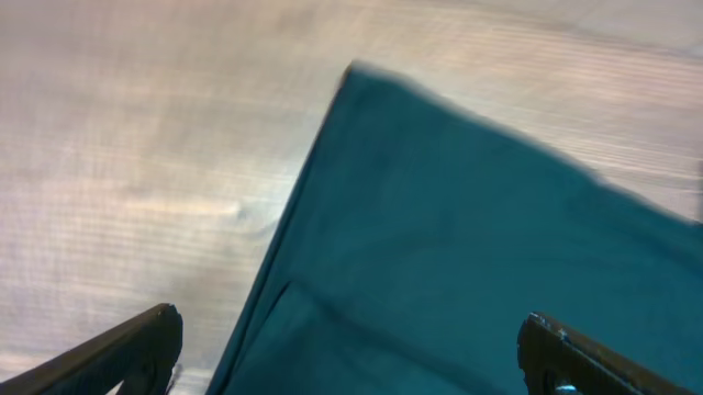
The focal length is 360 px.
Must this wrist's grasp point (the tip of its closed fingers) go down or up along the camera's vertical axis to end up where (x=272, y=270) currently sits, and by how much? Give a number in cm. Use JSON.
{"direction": "down", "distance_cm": 2.2}

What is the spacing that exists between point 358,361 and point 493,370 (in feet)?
0.358

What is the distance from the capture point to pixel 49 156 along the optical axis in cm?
26.9

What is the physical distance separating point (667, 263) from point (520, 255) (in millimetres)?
152

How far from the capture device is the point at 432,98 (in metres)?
0.339

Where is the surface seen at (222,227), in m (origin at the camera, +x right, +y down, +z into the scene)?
(-0.101, 0.023, 0.276)

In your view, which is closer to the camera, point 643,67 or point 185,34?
point 185,34

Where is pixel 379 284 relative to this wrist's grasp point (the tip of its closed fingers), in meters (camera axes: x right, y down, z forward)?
(0.022, 0.035, 0.189)

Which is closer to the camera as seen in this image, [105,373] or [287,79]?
[105,373]

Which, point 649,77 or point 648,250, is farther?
point 649,77

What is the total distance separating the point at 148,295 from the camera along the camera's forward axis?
0.256 m

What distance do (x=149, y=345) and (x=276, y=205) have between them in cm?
20.9

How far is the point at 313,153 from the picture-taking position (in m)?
0.305

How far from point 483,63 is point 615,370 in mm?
351

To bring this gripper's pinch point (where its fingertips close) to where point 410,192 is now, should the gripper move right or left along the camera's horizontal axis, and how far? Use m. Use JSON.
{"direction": "right", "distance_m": 0.050}

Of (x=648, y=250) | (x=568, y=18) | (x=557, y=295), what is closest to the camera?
(x=557, y=295)

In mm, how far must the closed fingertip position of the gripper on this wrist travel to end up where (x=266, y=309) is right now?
189

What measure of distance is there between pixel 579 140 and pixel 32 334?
48.1cm

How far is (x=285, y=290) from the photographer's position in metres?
0.272

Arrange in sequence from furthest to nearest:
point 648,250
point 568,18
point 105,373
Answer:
point 568,18, point 648,250, point 105,373

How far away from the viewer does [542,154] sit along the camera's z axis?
34.1 cm

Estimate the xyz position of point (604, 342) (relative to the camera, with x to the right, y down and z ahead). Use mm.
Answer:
(215, 124, 302)

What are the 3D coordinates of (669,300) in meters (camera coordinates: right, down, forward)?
(0.289, 0.093, 0.323)

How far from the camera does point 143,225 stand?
26.7 cm

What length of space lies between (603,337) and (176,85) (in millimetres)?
424

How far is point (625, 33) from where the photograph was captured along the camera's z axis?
1.278 ft

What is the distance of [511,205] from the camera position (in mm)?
322
